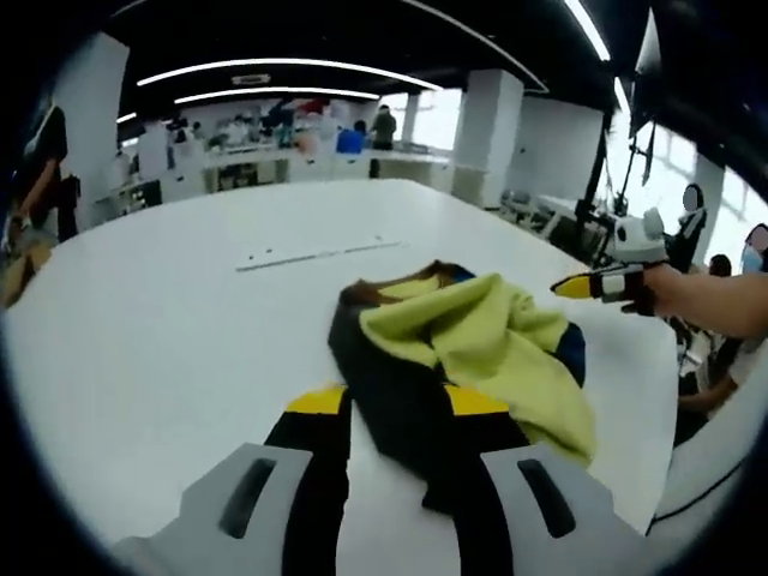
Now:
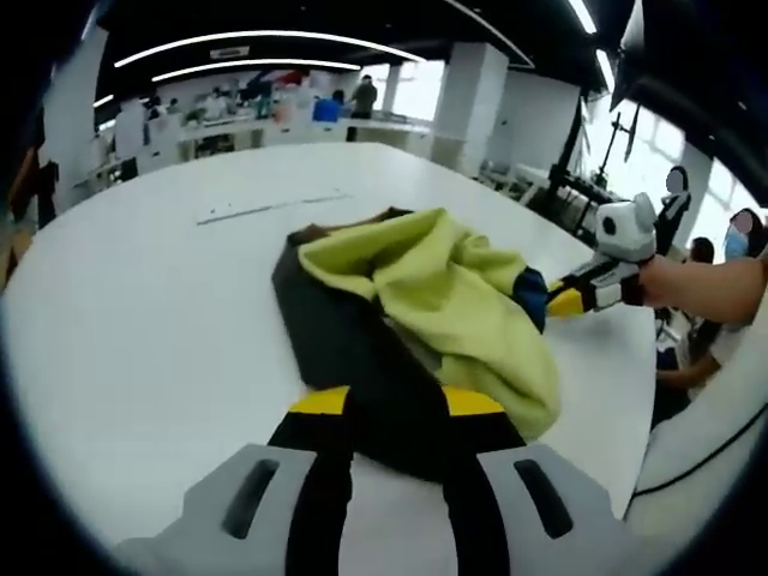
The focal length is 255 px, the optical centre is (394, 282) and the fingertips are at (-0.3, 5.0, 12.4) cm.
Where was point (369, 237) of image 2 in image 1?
[429, 304]
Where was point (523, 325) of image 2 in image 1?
[568, 384]
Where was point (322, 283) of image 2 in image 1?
[387, 354]
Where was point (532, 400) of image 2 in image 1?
[575, 451]
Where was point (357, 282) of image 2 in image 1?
[419, 350]
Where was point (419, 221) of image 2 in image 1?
[475, 288]
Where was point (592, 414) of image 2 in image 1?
[619, 450]
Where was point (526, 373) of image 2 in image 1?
[570, 428]
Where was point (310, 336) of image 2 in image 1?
[382, 409]
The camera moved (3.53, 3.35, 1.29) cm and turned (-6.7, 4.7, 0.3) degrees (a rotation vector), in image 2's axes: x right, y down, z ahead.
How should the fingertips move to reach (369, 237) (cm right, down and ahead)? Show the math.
Same point in image 1: (429, 304)
Lens distortion: small
With the camera's turn undone = (429, 304) rotated by (6.7, -4.7, -0.3) degrees = (408, 274)
Shift in x = 408 - 369 = 39 px
Pixels from centre = 408 - 394 = 14 px
Depth = (focal length * move right - pixels from centre * move ahead) / shift = (255 * 3.53 - 14 * 1.29) / 39 = (900.15 - 18.06) / 39 = 882.09 / 39 = 22.6 cm
Right of the camera = (x - centre x) * depth / focal length = (369 - 394) * 22.6 / 255 = -2.2 cm
Down from the camera = (y - centre y) * depth / focal length = (237 - 282) * 22.6 / 255 = -4.0 cm
Offset = (right, down, depth) - fingertips = (-2.2, -4.0, 22.6) - (-0.3, 5.0, 12.4) = (-1.9, -9.0, 10.2) cm
Would closing now pinch that exact spot? no
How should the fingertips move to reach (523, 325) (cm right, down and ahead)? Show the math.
Same point in image 1: (568, 384)
Lens distortion: too large to triangulate
Depth by eye: about 18.1 cm
Right of the camera: about 10.2 cm
Down from the camera: about 3.4 cm
Offset = (right, down, depth) - fingertips = (10.2, 3.4, 18.1) - (-0.3, 5.0, 12.4) = (10.5, -1.6, 5.7) cm
Would closing now pinch that exact spot? no
